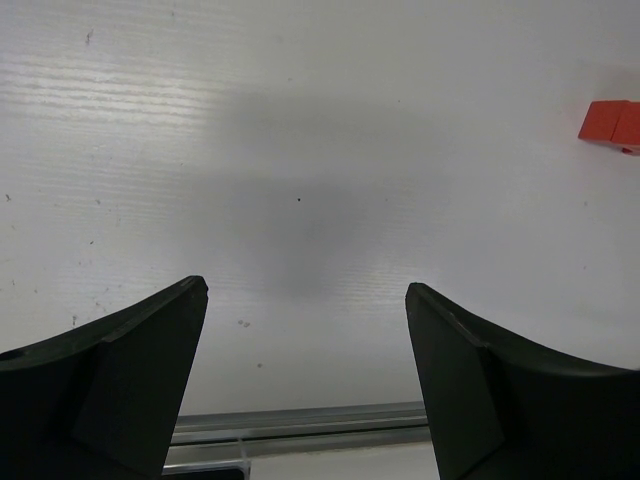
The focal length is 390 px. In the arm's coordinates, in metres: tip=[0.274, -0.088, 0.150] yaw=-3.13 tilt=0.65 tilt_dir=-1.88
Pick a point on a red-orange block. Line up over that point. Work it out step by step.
Red-orange block: at (612, 122)
Going straight down, the gripper lands at: (266, 216)
Offset right in the picture ≈ 0.257 m
Offset up in the picture ≈ 0.068 m
Picture right, in the arm's axes = (cos(yaw), sin(yaw)) = (cos(-3.13), sin(-3.13)) = (-1.000, -0.012)
Picture up, in the arm's axes = (-sin(yaw), cos(yaw)) = (0.012, -1.000)
Move = offset right × picture right + offset up × picture up = 0.257 × (-1.000, -0.012) + 0.068 × (0.012, -1.000) = (-0.256, -0.071) m
New position = tip + move = (0.274, -0.088) + (-0.256, -0.071) = (0.018, -0.159) m
Length of the move = √((-0.256)² + (-0.071)²) = 0.266 m
Already lined up (within 0.02 m)? 0.266 ≥ 0.02, so no
